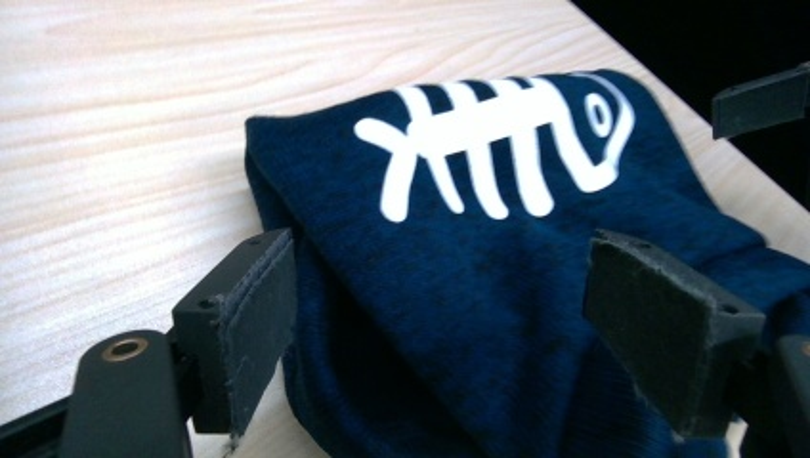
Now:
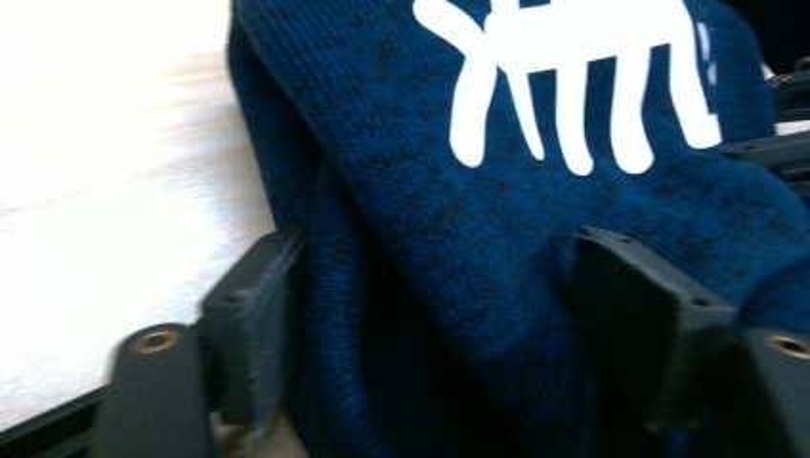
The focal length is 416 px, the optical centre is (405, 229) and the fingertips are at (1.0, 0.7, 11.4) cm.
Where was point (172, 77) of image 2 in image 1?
[207, 181]
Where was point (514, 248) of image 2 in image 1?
[437, 270]
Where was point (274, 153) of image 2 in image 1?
[273, 225]
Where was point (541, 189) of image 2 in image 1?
[461, 231]
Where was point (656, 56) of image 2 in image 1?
[541, 132]
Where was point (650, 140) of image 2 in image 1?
[551, 190]
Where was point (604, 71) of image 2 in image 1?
[503, 147]
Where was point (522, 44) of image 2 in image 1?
[436, 138]
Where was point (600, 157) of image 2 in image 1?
[513, 206]
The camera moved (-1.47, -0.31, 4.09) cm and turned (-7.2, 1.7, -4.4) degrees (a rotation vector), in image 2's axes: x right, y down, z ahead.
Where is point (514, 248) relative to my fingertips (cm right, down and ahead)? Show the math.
In image 1: (437, 270)
Lens distortion: small
With the camera's turn undone = (437, 270) rotated by (7.2, -1.7, 4.4) degrees = (423, 219)
Shift in x = 423 − 514 = -91 px
Pixels from centre = 423 − 405 = 18 px
Depth = (focal length × move right − pixels from centre × move ahead) ÷ shift = (416 × (-1.47) − 18 × 4.09) ÷ (-91) = (-611.52 − 73.62) ÷ (-91) = -685.14 ÷ (-91) = 7.5 cm
Right of the camera = (x − centre x) × depth ÷ focal length = (514 − 405) × 7.5 ÷ 416 = 2.0 cm
Down from the camera = (y − centre y) × depth ÷ focal length = (248 − 229) × 7.5 ÷ 416 = 0.3 cm
Offset = (right, down, depth) − fingertips = (2.0, 0.3, 7.5) − (1.0, 0.7, 11.4) = (1.0, -0.4, -3.9) cm
Between the fingers? maybe
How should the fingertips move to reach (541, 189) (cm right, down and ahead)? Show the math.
In image 1: (461, 231)
Lens distortion: small
With the camera's turn undone = (461, 231) rotated by (7.2, -1.7, 4.4) degrees = (451, 182)
Shift in x = 451 − 541 = -90 px
Pixels from centre = 451 − 405 = 46 px
Depth = (focal length × move right − pixels from centre × move ahead) ÷ shift = (416 × (-1.47) − 46 × 4.09) ÷ (-90) = (-611.52 − 188.14) ÷ (-90) = -799.66 ÷ (-90) = 8.9 cm
Right of the camera = (x − centre x) × depth ÷ focal length = (541 − 405) × 8.9 ÷ 416 = 2.9 cm
Down from the camera = (y − centre y) × depth ÷ focal length = (189 − 229) × 8.9 ÷ 416 = -0.9 cm
Offset = (right, down, depth) − fingertips = (2.9, -0.9, 8.9) − (1.0, 0.7, 11.4) = (1.9, -1.6, -2.5) cm
Between the fingers? no
